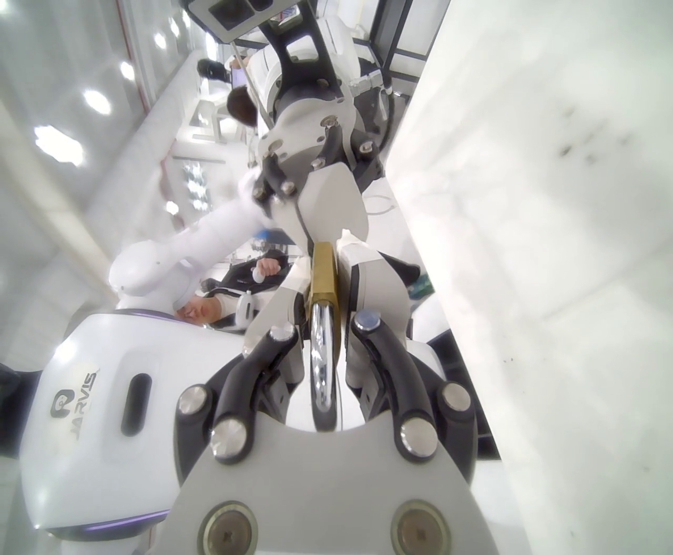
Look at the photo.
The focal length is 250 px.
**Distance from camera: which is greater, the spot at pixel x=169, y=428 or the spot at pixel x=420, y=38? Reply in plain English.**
The spot at pixel x=420, y=38 is more distant.

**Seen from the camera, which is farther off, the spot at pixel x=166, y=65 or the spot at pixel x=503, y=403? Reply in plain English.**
The spot at pixel x=166, y=65, by depth.

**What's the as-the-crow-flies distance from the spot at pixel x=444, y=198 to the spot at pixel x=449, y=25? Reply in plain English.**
Just about 26.2 cm.

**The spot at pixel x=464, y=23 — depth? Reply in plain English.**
31.9 cm from the camera.

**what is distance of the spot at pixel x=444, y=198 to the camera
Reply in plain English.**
It's about 37.0 cm away.

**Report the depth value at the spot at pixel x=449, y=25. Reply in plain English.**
Approximately 35.1 cm.

